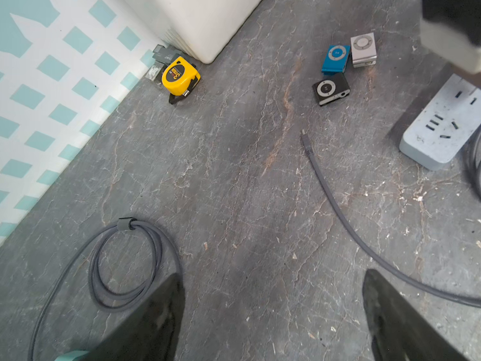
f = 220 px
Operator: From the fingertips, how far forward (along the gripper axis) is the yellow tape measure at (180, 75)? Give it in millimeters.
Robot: around 311mm
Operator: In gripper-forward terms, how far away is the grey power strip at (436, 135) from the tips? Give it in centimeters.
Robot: around 12.9cm
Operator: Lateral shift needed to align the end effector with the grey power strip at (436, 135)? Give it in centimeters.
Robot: 15.5cm to the right
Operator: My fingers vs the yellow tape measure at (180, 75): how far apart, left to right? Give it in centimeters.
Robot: 14.6cm to the left
